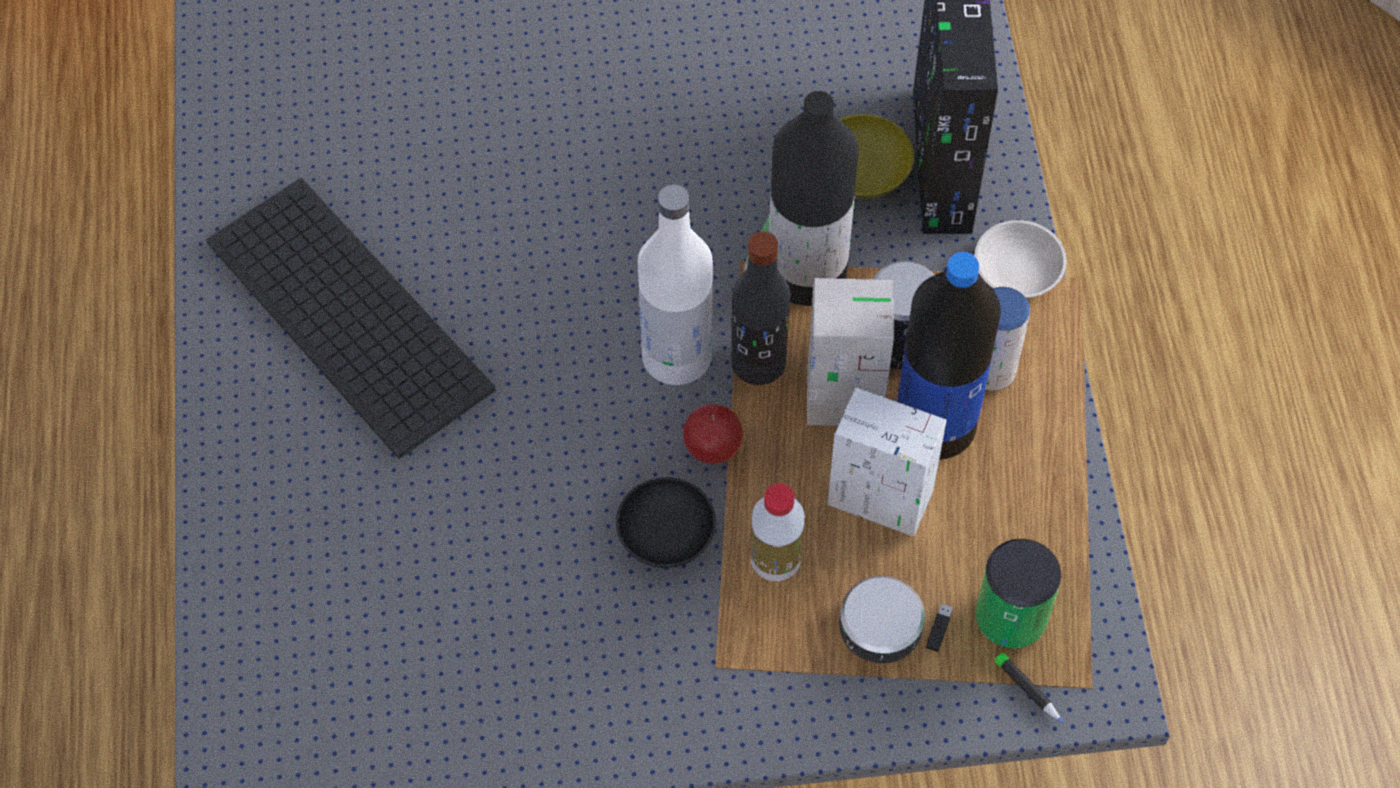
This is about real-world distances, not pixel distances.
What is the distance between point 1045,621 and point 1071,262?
1383 mm

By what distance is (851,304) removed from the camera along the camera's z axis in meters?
2.33

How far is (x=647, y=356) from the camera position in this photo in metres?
2.48

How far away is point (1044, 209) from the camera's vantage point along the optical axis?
8.568 ft

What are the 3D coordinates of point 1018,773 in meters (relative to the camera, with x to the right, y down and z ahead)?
(0.439, 0.523, 3.191)

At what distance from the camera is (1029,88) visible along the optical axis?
3.77 m

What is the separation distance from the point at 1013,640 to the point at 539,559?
1.615ft

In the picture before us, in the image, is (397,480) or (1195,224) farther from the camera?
(1195,224)

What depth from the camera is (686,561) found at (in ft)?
7.76

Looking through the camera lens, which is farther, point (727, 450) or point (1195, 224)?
point (1195, 224)

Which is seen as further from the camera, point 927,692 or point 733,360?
point 733,360

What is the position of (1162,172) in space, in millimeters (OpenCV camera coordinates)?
(737, -353, 3689)

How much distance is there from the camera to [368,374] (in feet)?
8.16

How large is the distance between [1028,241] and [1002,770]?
36.45 inches

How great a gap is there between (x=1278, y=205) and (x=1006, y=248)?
123.0cm

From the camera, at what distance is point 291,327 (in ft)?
8.27

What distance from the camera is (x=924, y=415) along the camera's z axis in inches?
90.57
